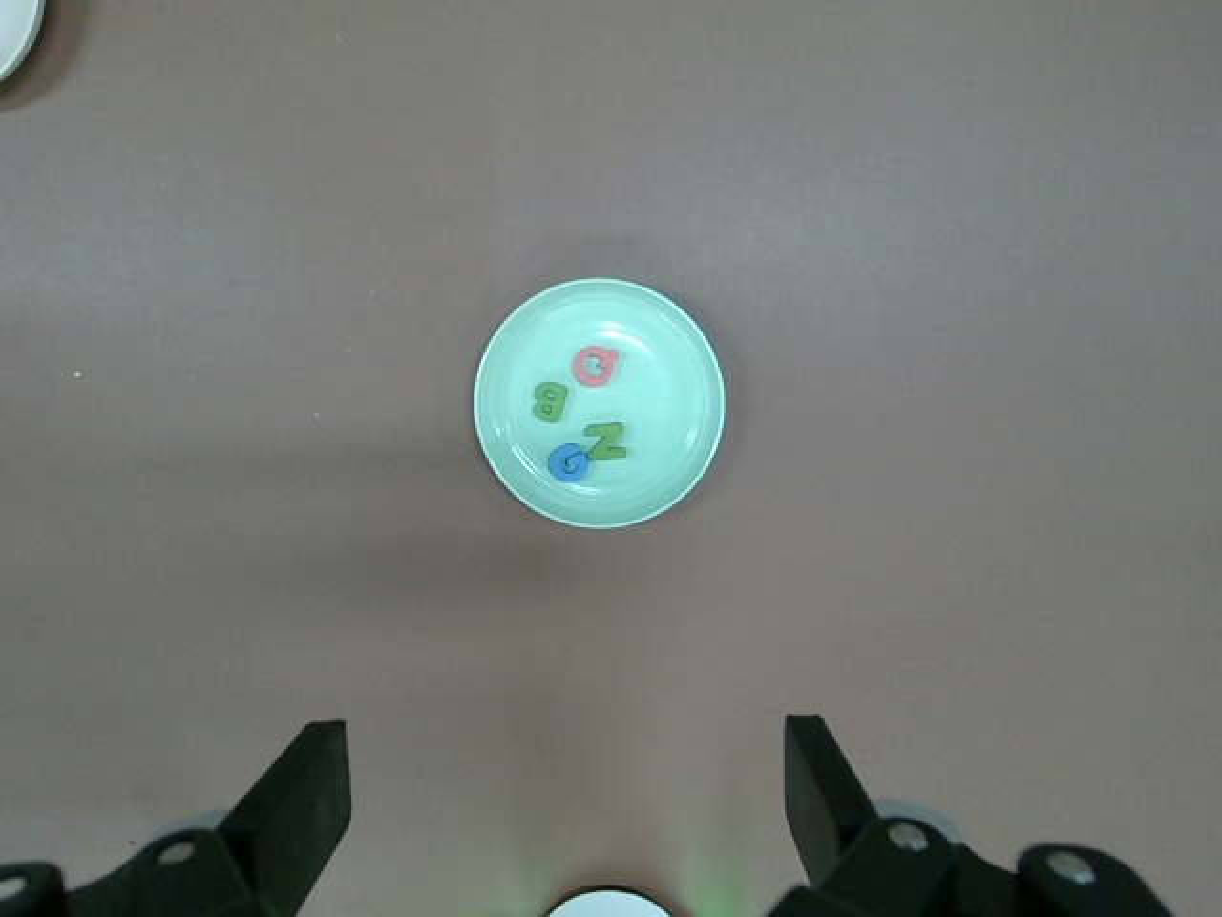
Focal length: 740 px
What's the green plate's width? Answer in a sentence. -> The width of the green plate is 0.198 m.
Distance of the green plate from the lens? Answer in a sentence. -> The green plate sits 0.603 m from the camera.
